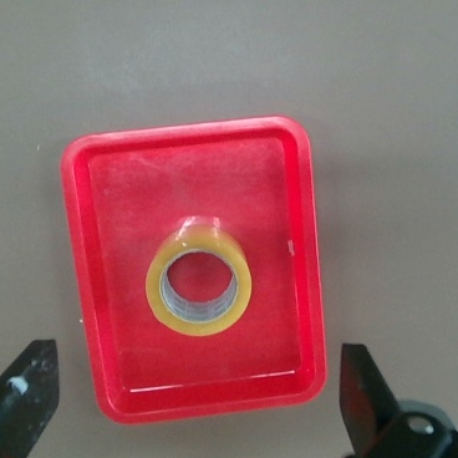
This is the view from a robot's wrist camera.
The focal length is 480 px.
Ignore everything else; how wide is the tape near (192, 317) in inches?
Close to 4.4 inches.
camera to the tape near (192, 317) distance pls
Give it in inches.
Approximately 20.6 inches.
